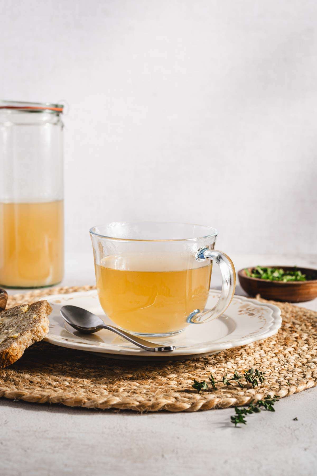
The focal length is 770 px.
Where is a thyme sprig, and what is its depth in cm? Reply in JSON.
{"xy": [237, 378], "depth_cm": 58.3}
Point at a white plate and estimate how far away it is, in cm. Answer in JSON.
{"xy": [185, 342], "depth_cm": 63.2}
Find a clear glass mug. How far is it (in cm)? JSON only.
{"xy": [158, 274], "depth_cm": 62.5}
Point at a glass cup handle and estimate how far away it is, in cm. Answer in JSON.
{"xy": [225, 285], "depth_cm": 63.0}
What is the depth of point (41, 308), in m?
0.637
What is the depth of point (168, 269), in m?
0.629
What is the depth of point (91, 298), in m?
0.750
